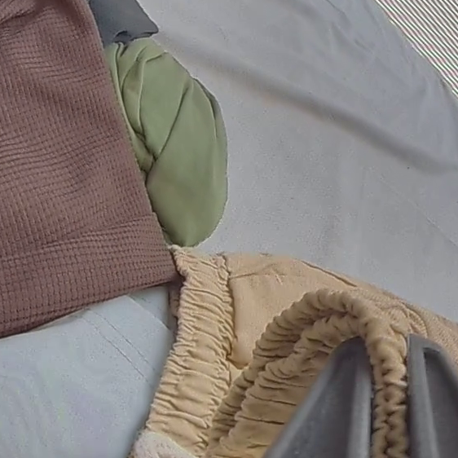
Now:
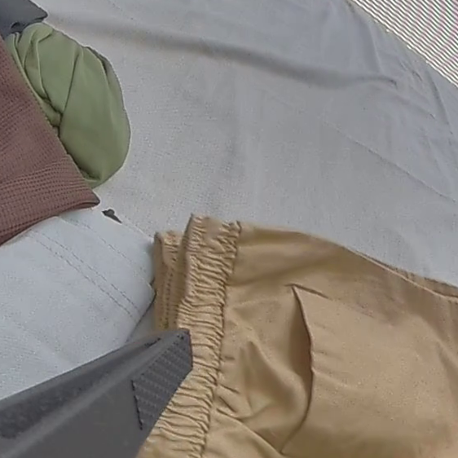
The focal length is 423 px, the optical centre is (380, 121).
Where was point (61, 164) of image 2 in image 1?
[144, 223]
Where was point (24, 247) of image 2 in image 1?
[76, 335]
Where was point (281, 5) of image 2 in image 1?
[384, 73]
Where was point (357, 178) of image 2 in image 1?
[447, 282]
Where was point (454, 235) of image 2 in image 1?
out of view
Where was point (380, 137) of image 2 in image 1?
out of view
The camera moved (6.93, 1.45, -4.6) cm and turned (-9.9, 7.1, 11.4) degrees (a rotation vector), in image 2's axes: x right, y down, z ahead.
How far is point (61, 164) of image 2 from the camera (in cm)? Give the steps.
In image 1: (144, 223)
Lens distortion: too large to triangulate
Estimated depth ≈ 21.5 cm
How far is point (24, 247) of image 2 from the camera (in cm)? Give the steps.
In image 1: (76, 335)
Lens distortion: too large to triangulate
Estimated depth ≈ 16.7 cm
